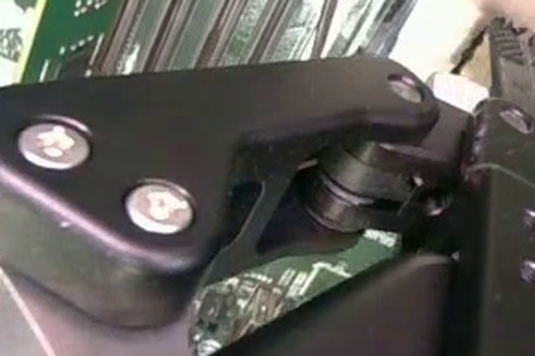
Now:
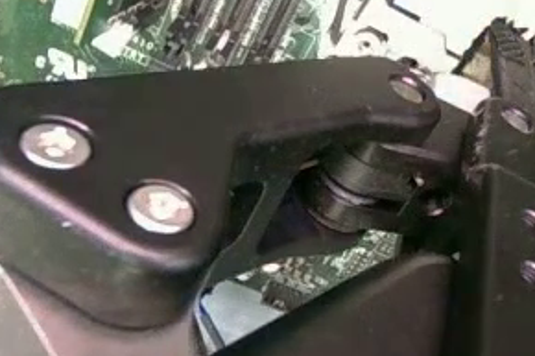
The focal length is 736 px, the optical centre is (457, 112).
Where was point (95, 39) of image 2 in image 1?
hidden
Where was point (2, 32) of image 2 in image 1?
out of view
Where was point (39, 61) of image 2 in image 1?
out of view
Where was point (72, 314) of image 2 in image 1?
on the gripper
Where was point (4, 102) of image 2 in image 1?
on the gripper
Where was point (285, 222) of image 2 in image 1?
on the gripper
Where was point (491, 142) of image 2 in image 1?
on the gripper
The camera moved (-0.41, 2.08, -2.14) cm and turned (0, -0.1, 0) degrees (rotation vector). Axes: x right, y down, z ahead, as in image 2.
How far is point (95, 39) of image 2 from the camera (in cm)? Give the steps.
Same point in image 1: hidden, so can't triangulate
Depth by eye: about 17.7 cm
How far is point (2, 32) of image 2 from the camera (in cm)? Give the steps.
Same point in image 1: out of view, so can't triangulate
Depth by eye: about 20.1 cm
